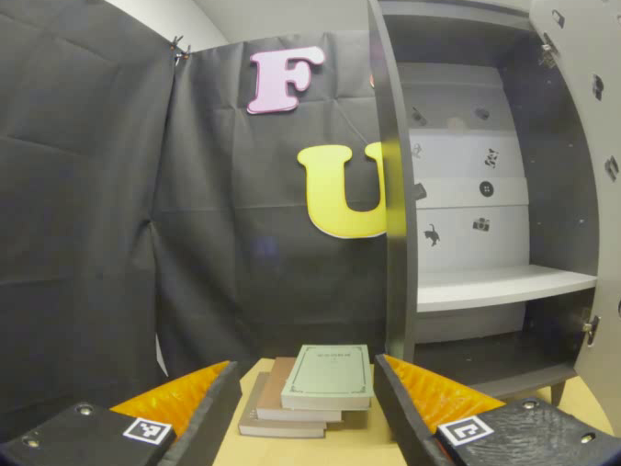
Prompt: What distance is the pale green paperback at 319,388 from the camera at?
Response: 533 millimeters

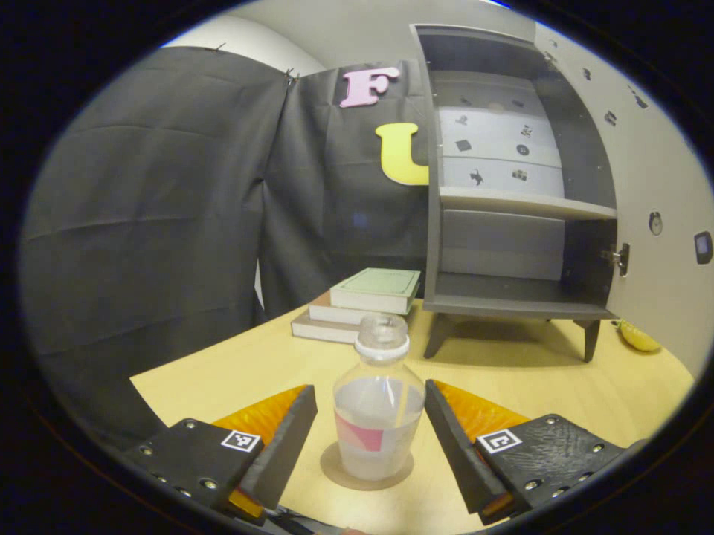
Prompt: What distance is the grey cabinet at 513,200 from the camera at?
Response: 332 millimeters

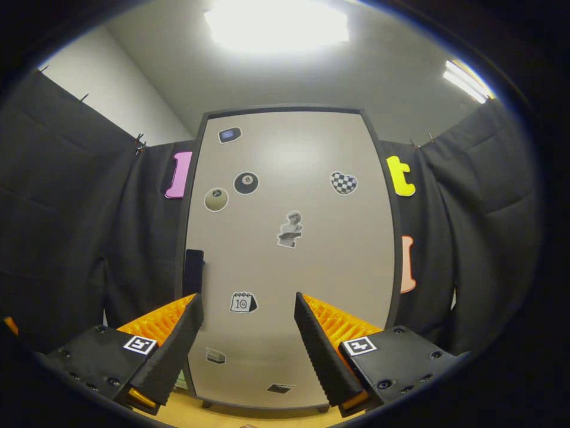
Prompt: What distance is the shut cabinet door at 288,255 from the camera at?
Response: 278 millimeters

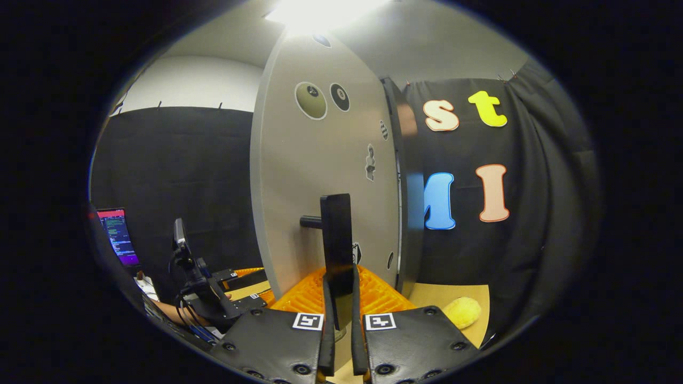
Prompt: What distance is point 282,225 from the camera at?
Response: 111 millimeters

